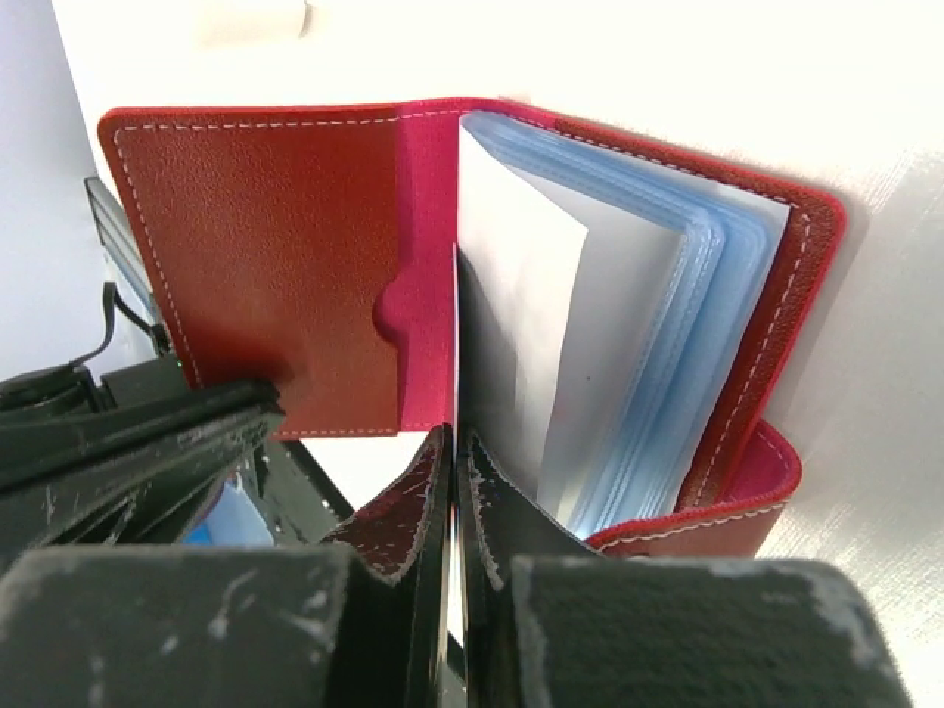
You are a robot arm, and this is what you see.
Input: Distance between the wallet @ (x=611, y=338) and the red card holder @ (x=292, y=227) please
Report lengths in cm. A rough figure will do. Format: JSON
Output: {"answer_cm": 8}
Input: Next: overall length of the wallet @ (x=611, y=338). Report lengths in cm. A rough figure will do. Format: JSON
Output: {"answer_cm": 14}
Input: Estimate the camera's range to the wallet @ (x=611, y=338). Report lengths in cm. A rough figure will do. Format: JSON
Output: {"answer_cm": 10}
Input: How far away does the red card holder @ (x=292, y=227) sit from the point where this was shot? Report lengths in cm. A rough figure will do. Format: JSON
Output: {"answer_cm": 14}
